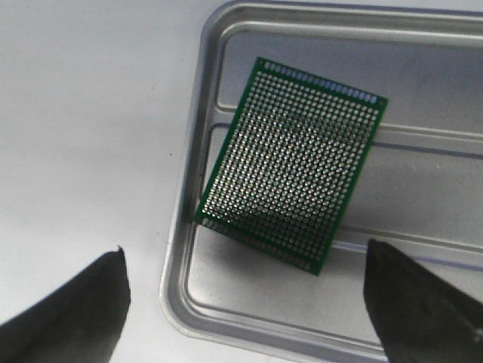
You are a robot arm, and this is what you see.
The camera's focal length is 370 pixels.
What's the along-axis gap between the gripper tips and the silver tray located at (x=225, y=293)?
About 1.5 in.
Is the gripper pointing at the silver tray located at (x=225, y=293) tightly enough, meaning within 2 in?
yes
